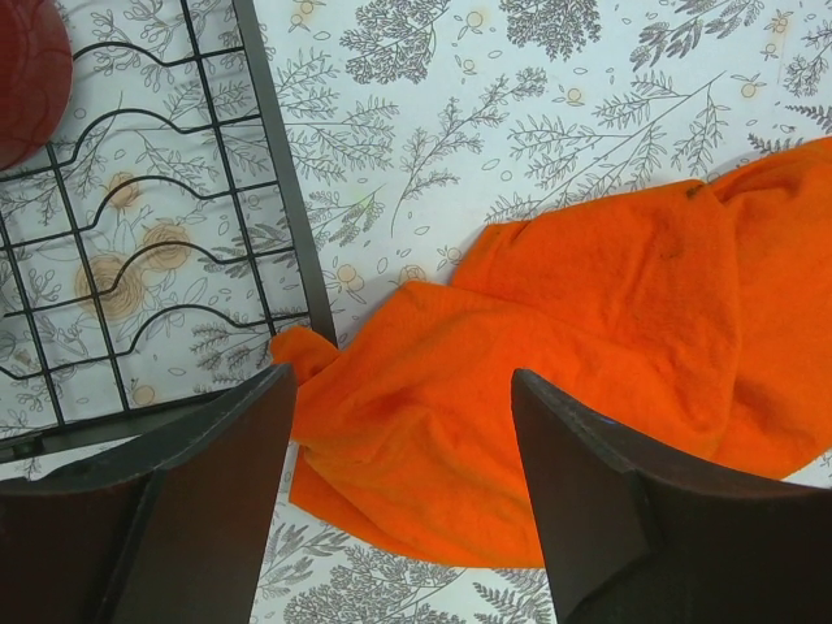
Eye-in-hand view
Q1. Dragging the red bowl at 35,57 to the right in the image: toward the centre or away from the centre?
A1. toward the centre

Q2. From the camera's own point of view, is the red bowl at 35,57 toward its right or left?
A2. left

